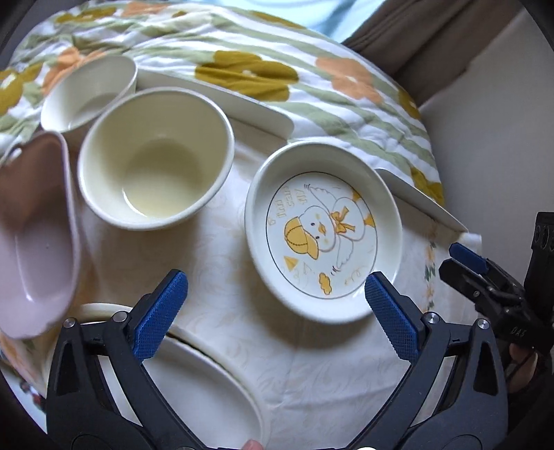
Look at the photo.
viewer distance to the spot at pixel column 193, row 183 = 177 mm
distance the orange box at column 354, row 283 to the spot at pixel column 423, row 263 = not in the image
the cloth-covered table at column 312, row 363 distance from the spot at pixel column 130, row 186 = 231 mm
